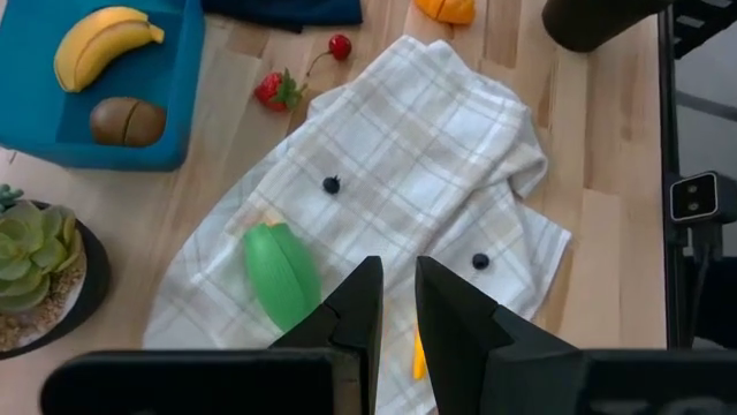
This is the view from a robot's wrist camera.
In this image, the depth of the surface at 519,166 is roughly 35 cm.
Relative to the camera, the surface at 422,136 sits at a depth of 36 cm.
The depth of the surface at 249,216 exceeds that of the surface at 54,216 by 6 cm.
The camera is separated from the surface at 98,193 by 31 cm.
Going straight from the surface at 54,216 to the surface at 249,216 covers 12 cm.
